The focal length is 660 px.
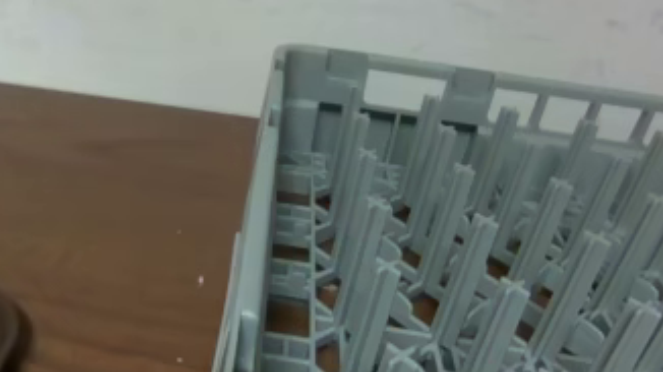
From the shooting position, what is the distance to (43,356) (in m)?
0.309

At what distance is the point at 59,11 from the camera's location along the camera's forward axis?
0.557 meters

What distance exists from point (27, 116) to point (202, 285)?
0.265 metres

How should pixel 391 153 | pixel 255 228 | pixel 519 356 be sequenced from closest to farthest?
1. pixel 255 228
2. pixel 519 356
3. pixel 391 153

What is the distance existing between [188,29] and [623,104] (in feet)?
1.140

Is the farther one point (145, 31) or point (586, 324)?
point (145, 31)

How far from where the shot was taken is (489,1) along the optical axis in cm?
57.8

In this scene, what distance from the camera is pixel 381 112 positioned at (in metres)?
0.514

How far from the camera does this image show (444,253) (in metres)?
0.428

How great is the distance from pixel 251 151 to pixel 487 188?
18.8cm

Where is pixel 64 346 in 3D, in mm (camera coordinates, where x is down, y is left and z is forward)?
(82, 136, 318)

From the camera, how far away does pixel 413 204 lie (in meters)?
0.496

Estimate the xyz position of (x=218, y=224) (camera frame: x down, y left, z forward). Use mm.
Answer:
(27, 78, 446)

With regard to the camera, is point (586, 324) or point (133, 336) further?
point (586, 324)

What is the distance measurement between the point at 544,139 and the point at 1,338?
40.5 cm

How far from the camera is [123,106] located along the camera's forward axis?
1.922 feet

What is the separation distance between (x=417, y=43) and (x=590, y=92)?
146 millimetres

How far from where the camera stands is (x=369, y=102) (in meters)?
0.551

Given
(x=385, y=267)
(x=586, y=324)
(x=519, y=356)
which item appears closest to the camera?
(x=385, y=267)

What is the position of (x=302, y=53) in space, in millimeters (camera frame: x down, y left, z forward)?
(-97, 23, 492)

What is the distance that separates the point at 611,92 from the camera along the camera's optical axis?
1.688ft

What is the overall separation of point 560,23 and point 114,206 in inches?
15.62

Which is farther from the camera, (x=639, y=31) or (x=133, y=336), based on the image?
(x=639, y=31)
